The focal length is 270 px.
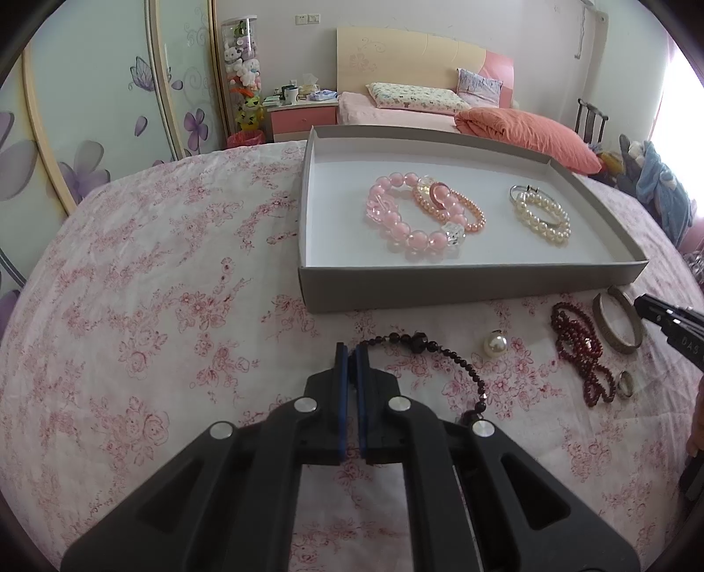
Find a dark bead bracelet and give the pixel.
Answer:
[419,342]

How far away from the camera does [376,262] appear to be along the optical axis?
0.552 feet

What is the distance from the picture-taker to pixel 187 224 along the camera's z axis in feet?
0.64

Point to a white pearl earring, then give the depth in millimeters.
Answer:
[496, 346], 125 millimeters

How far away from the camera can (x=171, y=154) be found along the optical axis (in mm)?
1048

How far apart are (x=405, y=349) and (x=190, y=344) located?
0.12 meters

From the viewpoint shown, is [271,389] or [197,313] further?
[197,313]

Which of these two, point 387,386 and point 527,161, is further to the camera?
point 527,161

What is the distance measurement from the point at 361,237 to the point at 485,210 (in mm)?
123

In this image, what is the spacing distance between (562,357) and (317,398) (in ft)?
0.49

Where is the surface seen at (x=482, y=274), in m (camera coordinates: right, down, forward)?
(0.067, -0.007, 0.127)

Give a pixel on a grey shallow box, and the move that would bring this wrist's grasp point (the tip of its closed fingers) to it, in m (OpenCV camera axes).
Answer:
[462,288], offset (0.060, -0.034, 0.006)

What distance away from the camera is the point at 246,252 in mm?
174

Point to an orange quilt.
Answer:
[528, 131]

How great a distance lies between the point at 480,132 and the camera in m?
1.06

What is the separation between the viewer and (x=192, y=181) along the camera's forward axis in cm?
24.6

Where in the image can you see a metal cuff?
(616, 325)

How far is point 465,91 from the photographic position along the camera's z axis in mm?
1535

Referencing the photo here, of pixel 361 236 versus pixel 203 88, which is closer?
pixel 361 236

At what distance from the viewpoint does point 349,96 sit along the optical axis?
5.048 ft

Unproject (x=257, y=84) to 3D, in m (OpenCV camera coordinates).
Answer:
(-0.659, -1.425, 1.418)

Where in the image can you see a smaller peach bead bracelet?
(473, 216)

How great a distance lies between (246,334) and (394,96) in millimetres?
1751
